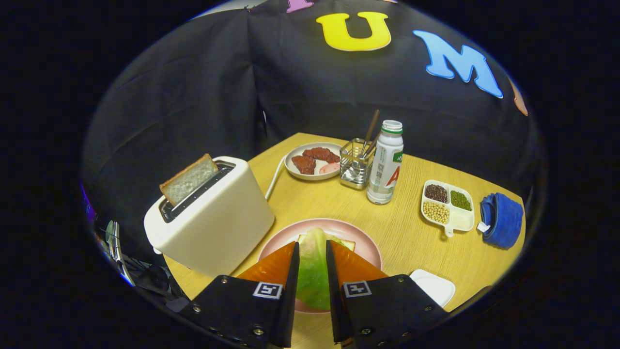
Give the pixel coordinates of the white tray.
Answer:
[436,286]

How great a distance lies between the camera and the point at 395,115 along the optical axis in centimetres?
48.0

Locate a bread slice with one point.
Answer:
[346, 242]

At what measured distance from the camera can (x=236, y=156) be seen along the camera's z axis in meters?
0.840

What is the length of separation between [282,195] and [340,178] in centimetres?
15.8

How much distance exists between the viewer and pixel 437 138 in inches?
17.06

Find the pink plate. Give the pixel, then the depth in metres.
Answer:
(367,242), 0.241 metres

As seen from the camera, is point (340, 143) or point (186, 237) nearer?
point (186, 237)

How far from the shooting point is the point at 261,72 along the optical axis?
627 millimetres

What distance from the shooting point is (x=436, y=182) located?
0.334 metres

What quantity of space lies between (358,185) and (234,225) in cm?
29.0

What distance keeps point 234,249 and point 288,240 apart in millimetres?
101

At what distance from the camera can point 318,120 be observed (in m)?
0.680

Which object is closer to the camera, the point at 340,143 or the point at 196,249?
the point at 196,249

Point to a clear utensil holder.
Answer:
(355, 166)

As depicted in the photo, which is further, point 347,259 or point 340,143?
point 340,143

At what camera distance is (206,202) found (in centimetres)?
17.0

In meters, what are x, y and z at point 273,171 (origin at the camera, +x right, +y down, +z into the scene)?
(-0.133, -0.035, 0.496)

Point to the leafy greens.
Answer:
[312,271]

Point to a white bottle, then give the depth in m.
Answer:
(386, 162), 0.262 m

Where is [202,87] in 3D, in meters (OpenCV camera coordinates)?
(-0.557, -0.529, 0.498)

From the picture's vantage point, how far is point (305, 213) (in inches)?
13.62

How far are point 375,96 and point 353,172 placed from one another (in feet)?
1.208
